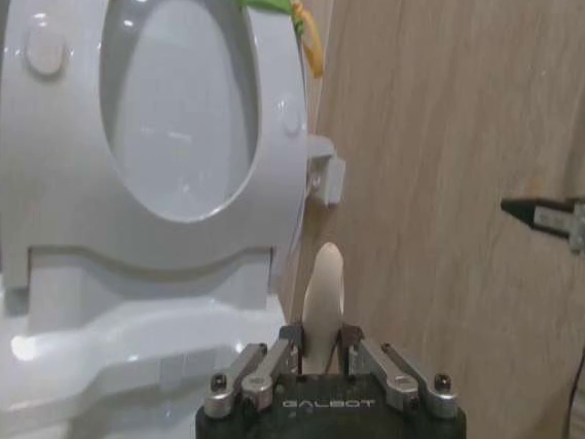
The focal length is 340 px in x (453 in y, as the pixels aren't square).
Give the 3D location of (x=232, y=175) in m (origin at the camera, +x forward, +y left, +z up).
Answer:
(0.530, 0.093, 0.051)

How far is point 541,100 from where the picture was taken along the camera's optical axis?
0.528m

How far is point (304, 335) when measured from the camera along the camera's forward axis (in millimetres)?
177

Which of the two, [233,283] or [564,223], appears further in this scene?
[233,283]

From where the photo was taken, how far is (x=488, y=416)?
0.571m

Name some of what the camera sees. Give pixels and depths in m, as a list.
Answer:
- pale handle [329,279]: 0.170 m

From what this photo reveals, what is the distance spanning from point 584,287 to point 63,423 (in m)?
0.707

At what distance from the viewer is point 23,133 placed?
13.78 inches

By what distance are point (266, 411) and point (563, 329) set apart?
570 millimetres

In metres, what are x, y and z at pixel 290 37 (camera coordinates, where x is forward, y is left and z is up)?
(0.522, 0.003, 0.210)

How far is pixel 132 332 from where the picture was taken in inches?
17.93

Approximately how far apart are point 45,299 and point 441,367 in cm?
65.8

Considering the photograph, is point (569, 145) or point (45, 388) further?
point (569, 145)

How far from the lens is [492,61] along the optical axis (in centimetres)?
59.5

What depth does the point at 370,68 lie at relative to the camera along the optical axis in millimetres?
848

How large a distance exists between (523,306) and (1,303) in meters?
0.743

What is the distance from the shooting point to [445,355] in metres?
0.644

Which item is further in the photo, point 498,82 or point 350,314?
point 350,314
